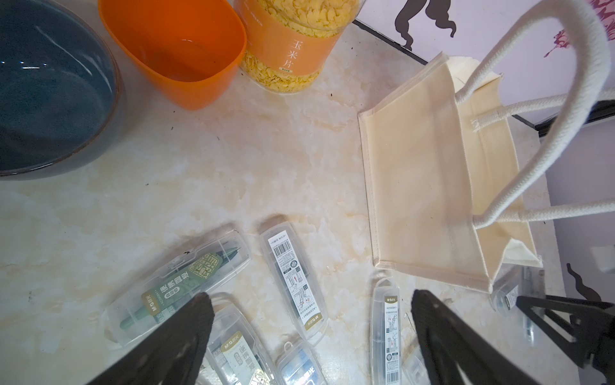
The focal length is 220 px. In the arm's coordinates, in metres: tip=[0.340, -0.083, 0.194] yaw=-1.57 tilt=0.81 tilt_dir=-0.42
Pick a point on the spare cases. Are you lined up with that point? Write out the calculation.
Spare cases: at (293, 276)
Where the gripper would land if lowered straight down: (249, 268)
Gap right in the picture ≈ 0.049 m
Gap up in the picture ≈ -0.009 m
Picture right, in the arm's axes = (cos(yaw), sin(yaw)) = (cos(-1.57), sin(-1.57)) = (0.001, -1.000)
Picture up, in the arm's axes = (-sin(yaw), cos(yaw)) = (1.000, 0.001)
Move = gap right × picture right + gap up × picture up = 0.049 × (0.001, -1.000) + (-0.009) × (1.000, 0.001) = (-0.009, -0.049) m
Goal = tip + move = (0.340, -0.083) + (-0.009, -0.049) = (0.331, -0.132) m
Distance to move = √((-0.009)² + (-0.049)²) = 0.050 m
Lined up (within 0.02 m)? 0.050 ≥ 0.02, so no
